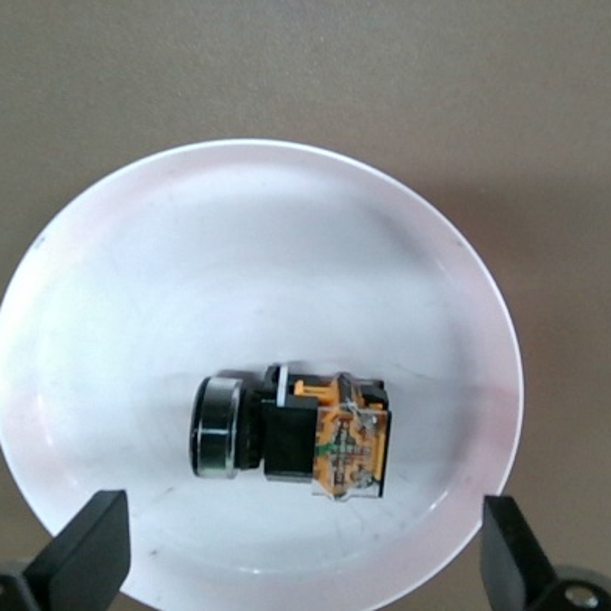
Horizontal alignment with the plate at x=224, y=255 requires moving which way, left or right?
Left
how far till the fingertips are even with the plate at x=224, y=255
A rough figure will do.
Around 6 cm
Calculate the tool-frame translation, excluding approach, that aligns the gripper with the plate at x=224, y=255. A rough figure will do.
Left 3 cm, then up 7 cm
